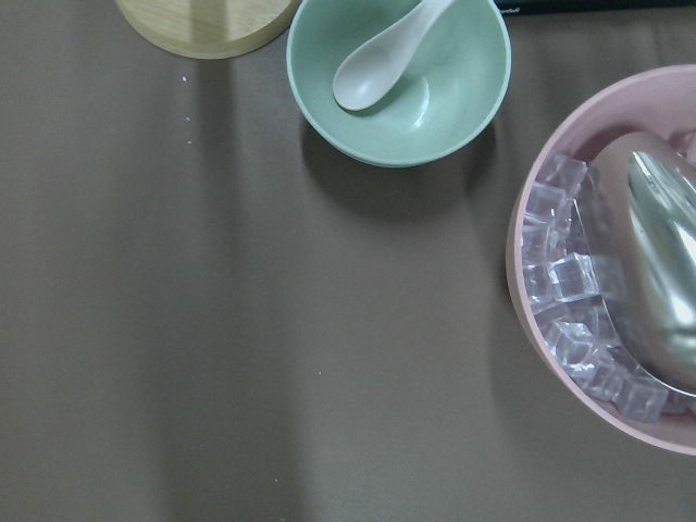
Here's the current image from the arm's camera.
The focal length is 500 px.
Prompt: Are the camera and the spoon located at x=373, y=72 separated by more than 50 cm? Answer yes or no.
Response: No

